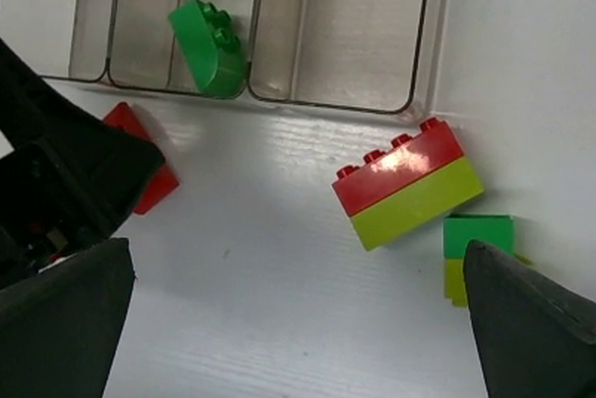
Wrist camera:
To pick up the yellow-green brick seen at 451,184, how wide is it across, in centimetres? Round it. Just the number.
2
